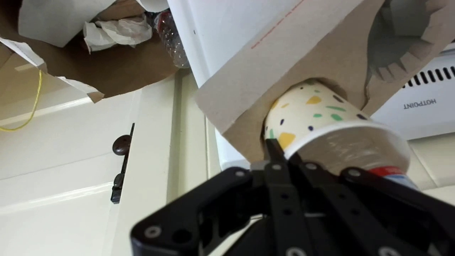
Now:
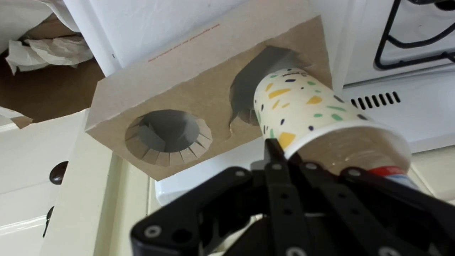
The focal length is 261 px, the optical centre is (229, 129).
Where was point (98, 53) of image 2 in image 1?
[183, 30]
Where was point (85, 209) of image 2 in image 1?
[153, 175]
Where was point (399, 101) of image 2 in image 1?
out of view
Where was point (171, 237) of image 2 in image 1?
on the gripper
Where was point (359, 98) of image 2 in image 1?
[420, 72]
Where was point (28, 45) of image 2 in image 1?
[99, 26]
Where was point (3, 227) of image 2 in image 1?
[75, 191]
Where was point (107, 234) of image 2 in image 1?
[174, 196]
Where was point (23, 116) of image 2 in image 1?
[98, 91]
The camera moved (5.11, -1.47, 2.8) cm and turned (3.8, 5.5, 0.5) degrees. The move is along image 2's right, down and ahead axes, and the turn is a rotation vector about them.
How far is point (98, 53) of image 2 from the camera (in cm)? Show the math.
Match in image 1: (183, 30)
Lens distortion: small
With the camera's turn undone = (183, 30) rotated by (-3.8, -5.5, -0.5) degrees = (157, 48)
Disparity in x = 157 − 98 = 59 px
Pixels from centre = 157 − 229 = -72 px
Depth = (focal length × move right − pixels from centre × move ahead) / disparity = (261 × 5.11 − (-72) × 2.8) / 59 = (1333.71 − (-201.6)) / 59 = 1535.31 / 59 = 26.0 cm
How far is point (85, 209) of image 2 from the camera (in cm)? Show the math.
Match in image 1: (153, 175)
Lens distortion: small
With the camera's turn undone = (153, 175) rotated by (-3.8, -5.5, -0.5) degrees = (124, 196)
Disparity in x = 124 − 85 = 39 px
Pixels from centre = 124 − 229 = -105 px
Depth = (focal length × move right − pixels from centre × move ahead) / disparity = (261 × 5.11 − (-105) × 2.8) / 39 = (1333.71 − (-294)) / 39 = 1627.71 / 39 = 41.7 cm
